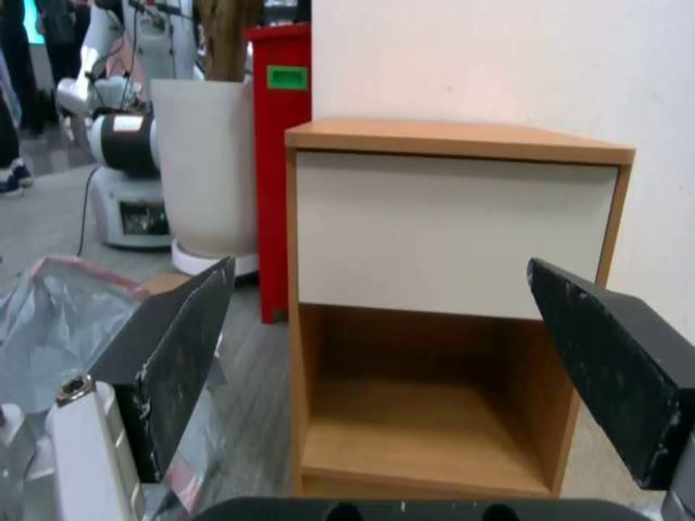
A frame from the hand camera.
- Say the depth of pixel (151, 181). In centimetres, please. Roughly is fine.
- around 129 centimetres
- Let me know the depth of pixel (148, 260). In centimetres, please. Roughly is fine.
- around 130 centimetres
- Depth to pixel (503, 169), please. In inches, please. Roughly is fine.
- around 16 inches
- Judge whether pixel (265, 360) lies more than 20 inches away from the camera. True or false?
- true
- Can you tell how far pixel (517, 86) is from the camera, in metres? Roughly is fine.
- around 0.70 metres
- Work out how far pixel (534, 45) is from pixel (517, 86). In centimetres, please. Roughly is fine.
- around 6 centimetres
